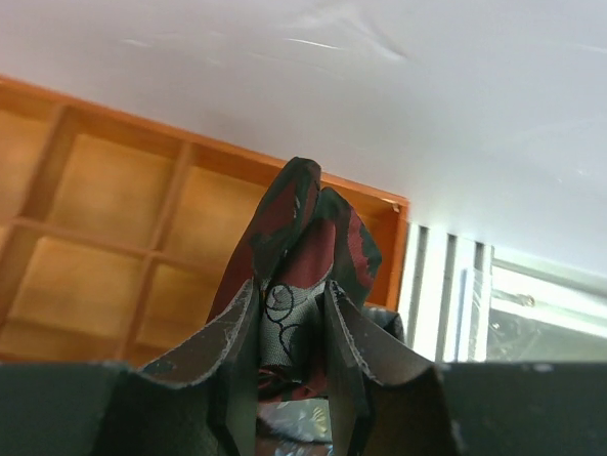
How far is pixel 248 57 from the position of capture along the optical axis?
0.191 meters

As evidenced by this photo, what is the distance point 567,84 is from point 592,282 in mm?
313

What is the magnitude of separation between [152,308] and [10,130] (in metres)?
0.167

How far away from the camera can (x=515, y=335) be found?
0.363 meters

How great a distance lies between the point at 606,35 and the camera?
141 millimetres

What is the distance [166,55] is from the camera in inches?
7.97

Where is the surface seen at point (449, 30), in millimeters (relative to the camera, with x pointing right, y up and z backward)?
(55, 74, -152)

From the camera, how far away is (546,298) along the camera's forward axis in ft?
1.247

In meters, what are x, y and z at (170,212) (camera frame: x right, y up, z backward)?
(-0.091, 0.011, -0.274)

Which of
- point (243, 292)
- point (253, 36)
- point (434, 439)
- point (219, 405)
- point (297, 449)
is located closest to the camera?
point (434, 439)

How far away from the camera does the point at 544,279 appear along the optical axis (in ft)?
1.260

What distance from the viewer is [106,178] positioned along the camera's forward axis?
0.988ft

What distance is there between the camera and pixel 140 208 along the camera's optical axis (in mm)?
302

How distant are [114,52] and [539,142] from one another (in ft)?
0.745

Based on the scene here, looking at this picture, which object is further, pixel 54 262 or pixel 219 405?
pixel 54 262

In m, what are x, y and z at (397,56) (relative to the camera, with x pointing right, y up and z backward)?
(0.040, 0.072, -0.170)

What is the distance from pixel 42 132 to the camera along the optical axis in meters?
0.295

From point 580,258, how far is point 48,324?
441 millimetres

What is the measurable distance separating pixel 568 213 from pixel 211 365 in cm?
29.3

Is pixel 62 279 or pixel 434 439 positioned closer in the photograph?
pixel 434 439

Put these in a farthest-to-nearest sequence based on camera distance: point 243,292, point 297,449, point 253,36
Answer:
1. point 297,449
2. point 253,36
3. point 243,292

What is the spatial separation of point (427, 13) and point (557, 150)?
11.5cm

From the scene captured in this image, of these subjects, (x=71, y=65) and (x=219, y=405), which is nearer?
(x=219, y=405)
